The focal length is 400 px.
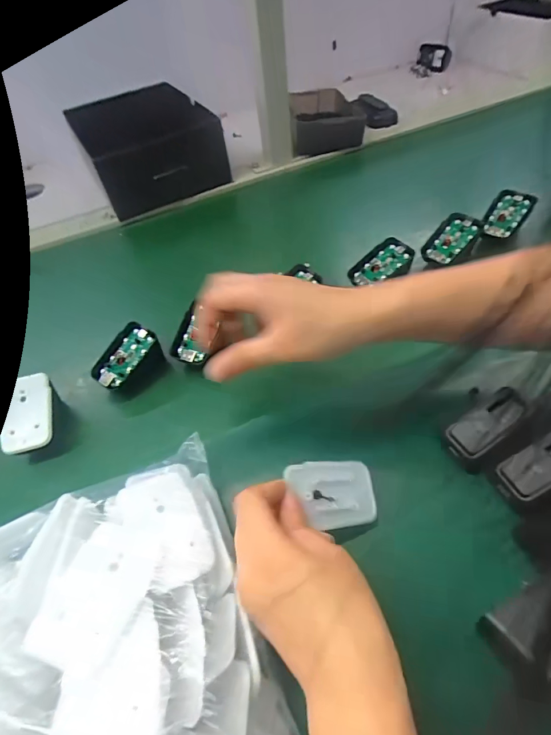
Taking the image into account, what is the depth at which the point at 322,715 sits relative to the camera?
181 millimetres

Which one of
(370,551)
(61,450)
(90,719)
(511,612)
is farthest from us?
(61,450)

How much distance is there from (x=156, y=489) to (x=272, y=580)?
0.104 meters

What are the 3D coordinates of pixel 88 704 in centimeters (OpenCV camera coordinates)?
(-8.4, 15.2, 17.9)

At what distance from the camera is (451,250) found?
446 mm

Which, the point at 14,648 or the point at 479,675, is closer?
the point at 14,648

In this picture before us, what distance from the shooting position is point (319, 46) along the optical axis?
769 millimetres

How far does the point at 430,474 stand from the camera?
0.320 m

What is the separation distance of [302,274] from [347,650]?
1.109ft

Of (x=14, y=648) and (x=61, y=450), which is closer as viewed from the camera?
(x=14, y=648)

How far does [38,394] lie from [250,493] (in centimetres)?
23.5

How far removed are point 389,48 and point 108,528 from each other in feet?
3.058

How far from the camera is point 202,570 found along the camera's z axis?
0.237 m

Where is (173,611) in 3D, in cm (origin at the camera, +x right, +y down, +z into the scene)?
(-5.6, 13.3, 21.6)

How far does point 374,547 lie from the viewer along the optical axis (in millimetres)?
309

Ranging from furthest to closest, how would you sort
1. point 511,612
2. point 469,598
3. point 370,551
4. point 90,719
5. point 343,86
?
point 343,86 → point 370,551 → point 469,598 → point 511,612 → point 90,719

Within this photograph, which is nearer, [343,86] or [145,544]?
[145,544]

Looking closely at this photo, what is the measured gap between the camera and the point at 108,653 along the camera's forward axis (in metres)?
0.195

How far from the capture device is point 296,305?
10.12 inches

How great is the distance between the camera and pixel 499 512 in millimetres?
293

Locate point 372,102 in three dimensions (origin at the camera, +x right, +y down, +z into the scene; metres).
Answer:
(0.168, -0.460, 0.690)

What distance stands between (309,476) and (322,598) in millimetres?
95

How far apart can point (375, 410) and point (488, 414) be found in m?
0.094
